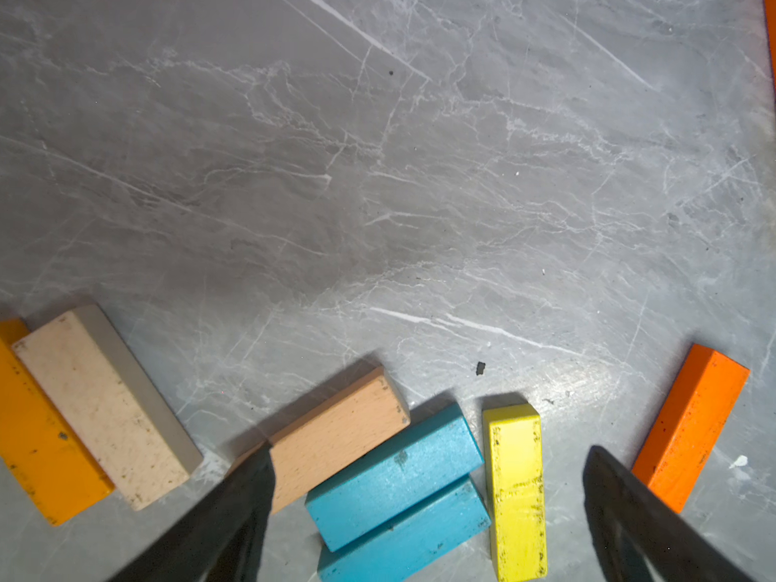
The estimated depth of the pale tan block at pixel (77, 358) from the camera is 150 millimetres.
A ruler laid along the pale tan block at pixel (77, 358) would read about 88 millimetres.
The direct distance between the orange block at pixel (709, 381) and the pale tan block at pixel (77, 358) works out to 320 millimetres.
